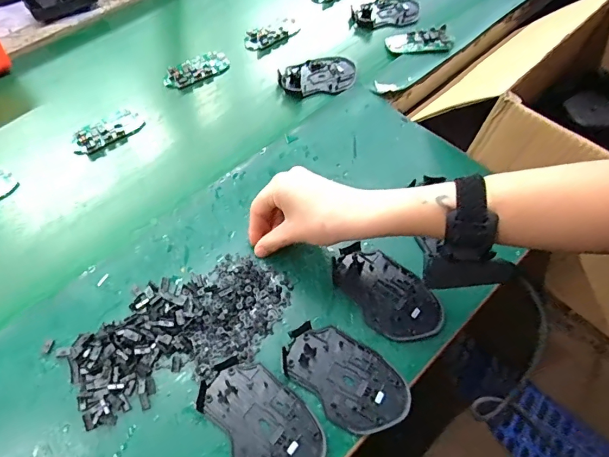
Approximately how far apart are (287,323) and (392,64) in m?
0.434

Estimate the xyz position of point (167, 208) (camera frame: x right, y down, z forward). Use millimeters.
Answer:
(-157, -22, 468)

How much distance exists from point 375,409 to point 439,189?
7.70 inches

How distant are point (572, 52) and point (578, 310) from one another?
0.383 meters

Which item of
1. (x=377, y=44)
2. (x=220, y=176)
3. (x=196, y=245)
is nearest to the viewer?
(x=196, y=245)

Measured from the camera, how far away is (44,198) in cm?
46.7

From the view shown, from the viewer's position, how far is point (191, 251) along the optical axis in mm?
437

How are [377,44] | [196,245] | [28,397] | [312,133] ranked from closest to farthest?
1. [28,397]
2. [196,245]
3. [312,133]
4. [377,44]

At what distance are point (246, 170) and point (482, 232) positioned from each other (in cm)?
27.1

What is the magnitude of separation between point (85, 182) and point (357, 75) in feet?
1.307

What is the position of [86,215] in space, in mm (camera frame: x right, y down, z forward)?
(-250, -15, 454)

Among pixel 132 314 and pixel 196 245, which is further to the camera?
pixel 196 245

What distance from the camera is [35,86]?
1.921 ft

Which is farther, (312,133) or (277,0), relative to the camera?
(277,0)

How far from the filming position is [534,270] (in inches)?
22.53

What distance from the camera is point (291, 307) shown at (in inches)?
16.32

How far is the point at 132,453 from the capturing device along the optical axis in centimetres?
32.2

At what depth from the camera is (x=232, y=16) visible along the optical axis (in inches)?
28.45

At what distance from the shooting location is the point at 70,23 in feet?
2.135

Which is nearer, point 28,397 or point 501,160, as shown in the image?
point 28,397

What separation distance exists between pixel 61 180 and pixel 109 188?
0.065m

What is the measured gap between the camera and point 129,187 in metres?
0.486

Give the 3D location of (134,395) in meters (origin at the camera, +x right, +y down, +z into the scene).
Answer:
(-0.150, 0.148, 0.345)
